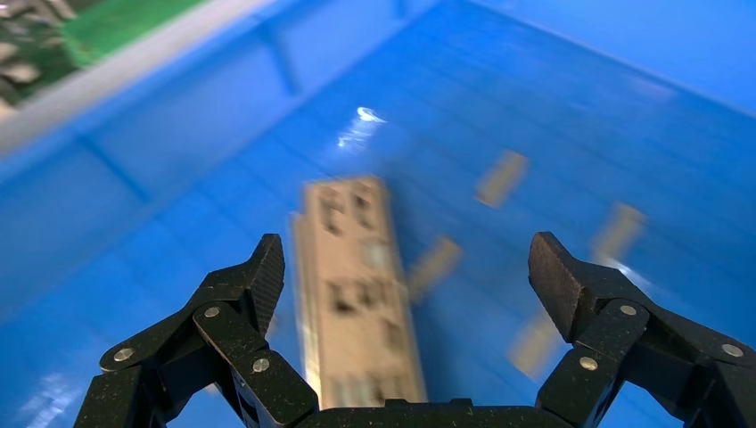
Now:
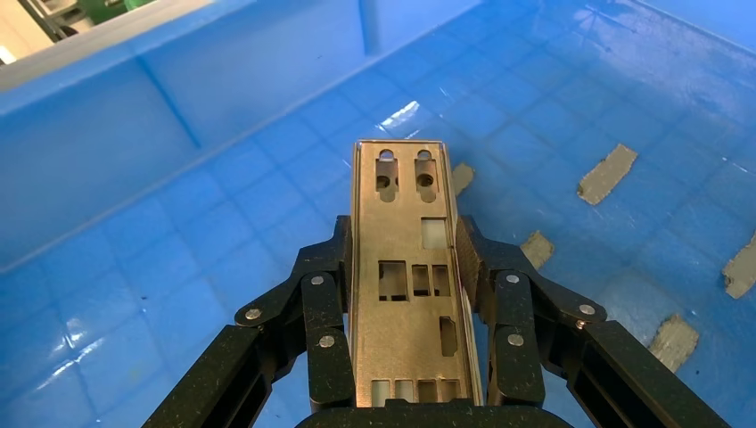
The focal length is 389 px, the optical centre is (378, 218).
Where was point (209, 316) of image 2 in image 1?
hidden
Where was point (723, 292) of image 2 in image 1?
hidden
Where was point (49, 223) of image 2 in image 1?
[15, 289]
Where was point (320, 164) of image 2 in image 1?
[259, 202]
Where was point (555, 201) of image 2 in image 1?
[460, 208]
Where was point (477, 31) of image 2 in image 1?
[387, 65]
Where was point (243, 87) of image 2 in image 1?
[181, 145]
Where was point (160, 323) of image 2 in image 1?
hidden
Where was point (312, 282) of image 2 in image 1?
on the gripper
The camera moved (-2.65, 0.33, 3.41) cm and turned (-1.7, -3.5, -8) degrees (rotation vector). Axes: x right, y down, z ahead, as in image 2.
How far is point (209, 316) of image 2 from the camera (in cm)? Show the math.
Match in image 1: hidden, so can't triangulate
Estimated depth ≈ 18.1 cm
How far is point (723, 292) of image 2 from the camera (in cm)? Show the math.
Match in image 1: hidden, so can't triangulate
Estimated depth ≈ 17.1 cm
